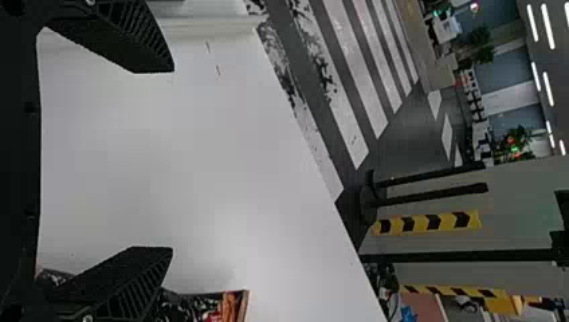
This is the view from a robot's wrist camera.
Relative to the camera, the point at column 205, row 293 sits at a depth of 0.3 m.
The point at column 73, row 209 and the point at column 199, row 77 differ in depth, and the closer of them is the point at column 73, row 209.
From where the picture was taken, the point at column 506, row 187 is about 2.2 m away.
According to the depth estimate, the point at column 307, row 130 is 2.0 m from the camera.
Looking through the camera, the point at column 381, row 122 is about 3.3 m away.
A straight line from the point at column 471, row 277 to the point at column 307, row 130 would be 1.7 m long.
